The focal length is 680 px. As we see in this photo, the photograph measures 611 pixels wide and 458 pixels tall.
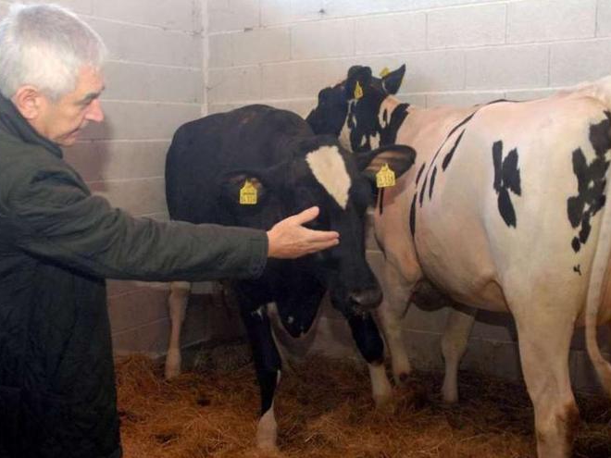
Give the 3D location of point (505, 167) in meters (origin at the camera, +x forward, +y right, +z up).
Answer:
(2.49, 0.73, 0.23)

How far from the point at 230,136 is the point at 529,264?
196cm

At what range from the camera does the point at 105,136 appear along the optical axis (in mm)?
4187

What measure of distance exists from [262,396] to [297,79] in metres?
2.23

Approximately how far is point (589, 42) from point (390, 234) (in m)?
1.47

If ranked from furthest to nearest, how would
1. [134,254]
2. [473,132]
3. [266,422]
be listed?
[266,422] > [473,132] > [134,254]

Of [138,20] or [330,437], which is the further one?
[138,20]

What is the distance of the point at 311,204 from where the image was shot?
291cm

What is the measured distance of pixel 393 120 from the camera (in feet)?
13.0

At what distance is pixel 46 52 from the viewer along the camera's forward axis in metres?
1.72

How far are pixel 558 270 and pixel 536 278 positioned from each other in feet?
0.26

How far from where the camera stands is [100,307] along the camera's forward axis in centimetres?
199

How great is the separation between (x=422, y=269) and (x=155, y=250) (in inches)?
75.0

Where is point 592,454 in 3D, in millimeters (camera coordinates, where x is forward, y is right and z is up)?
(3239, 1352, -1067)

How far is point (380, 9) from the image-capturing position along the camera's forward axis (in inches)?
166

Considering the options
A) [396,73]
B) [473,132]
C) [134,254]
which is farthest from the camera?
[396,73]

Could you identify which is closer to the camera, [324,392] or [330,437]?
[330,437]

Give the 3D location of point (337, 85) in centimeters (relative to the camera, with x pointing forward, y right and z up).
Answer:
(418, 20, 88)

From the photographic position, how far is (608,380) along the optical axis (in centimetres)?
233

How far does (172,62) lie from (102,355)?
3138 millimetres

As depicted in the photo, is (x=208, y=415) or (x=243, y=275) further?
(x=208, y=415)

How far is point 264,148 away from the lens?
11.6 feet

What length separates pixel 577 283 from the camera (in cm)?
240
